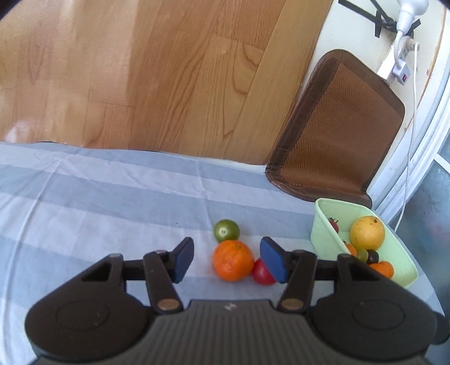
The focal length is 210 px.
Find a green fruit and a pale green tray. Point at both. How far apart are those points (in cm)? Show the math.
Green fruit: at (225, 228), depth ≈ 21.3 cm
Pale green tray: at (328, 245), depth ≈ 23.1 cm
Offset in the image plane ≈ 12.9 cm
Depth offset = 23.1 − 21.3 = 1.8 cm
Straight-line distance = √(offset in the image plane² + depth offset²) = √(12.9² + 1.8²) = 13.0 cm
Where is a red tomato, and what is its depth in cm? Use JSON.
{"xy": [261, 275], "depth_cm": 18.2}
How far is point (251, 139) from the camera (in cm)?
38.3
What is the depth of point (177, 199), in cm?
26.1
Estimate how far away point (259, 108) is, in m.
0.34
